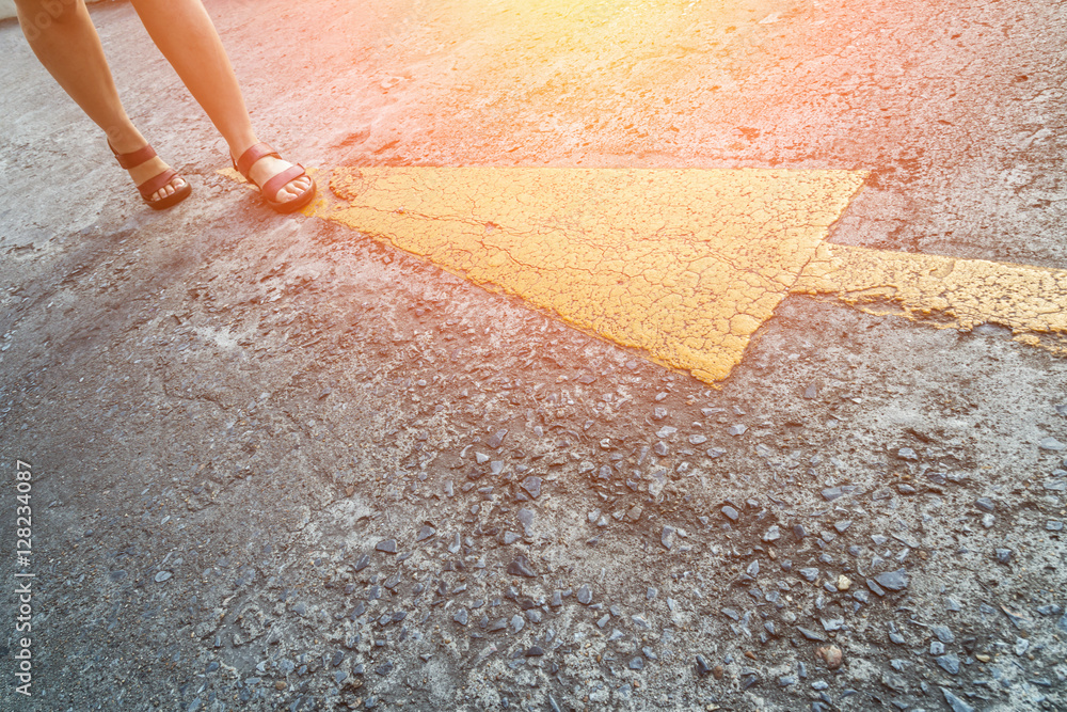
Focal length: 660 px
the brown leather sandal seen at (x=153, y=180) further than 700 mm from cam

yes

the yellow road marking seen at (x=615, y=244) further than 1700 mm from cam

no

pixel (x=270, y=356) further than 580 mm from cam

yes

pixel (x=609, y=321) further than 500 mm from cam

yes

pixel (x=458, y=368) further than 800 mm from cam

yes

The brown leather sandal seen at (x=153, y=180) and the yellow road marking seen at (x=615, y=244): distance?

I'd say 115.5 cm.

